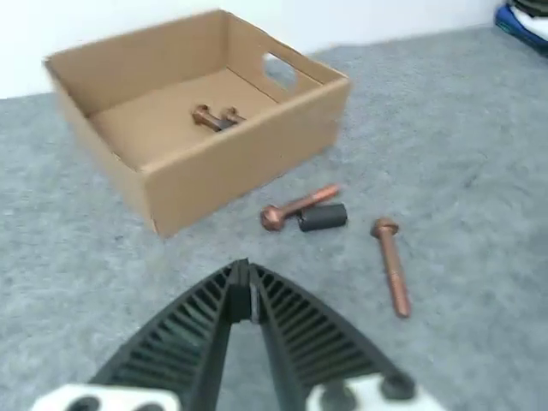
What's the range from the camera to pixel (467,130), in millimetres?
It's about 392 millimetres away.
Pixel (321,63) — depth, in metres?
0.342 metres.
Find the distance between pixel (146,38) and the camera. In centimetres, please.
I'd say 37.7 centimetres.
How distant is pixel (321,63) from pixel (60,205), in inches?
Looks like 9.7 inches.
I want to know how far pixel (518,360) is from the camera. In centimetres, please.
23.6 centimetres, roughly.
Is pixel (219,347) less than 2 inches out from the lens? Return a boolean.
False
